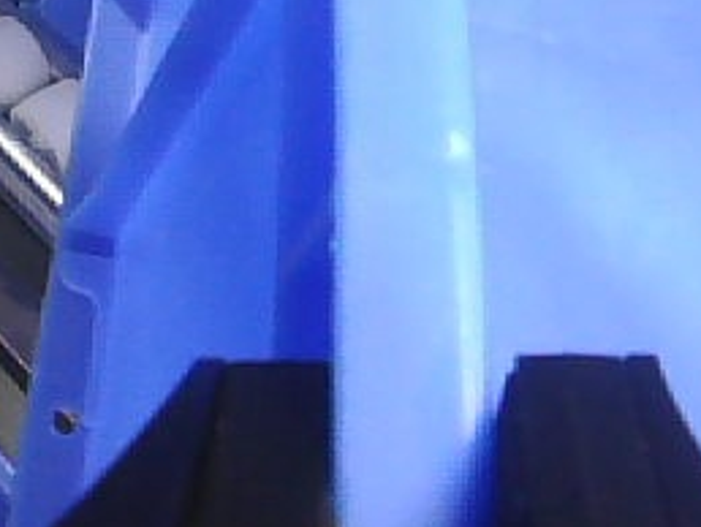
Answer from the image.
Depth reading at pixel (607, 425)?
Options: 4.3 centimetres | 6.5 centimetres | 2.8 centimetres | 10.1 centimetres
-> 10.1 centimetres
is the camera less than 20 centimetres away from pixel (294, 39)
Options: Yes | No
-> Yes
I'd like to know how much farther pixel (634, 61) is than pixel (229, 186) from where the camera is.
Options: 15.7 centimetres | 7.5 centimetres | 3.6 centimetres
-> 15.7 centimetres
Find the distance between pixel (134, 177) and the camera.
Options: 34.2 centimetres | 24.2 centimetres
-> 24.2 centimetres
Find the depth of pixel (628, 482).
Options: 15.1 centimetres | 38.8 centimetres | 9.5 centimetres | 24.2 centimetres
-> 9.5 centimetres
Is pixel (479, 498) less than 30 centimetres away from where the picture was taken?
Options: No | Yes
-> Yes
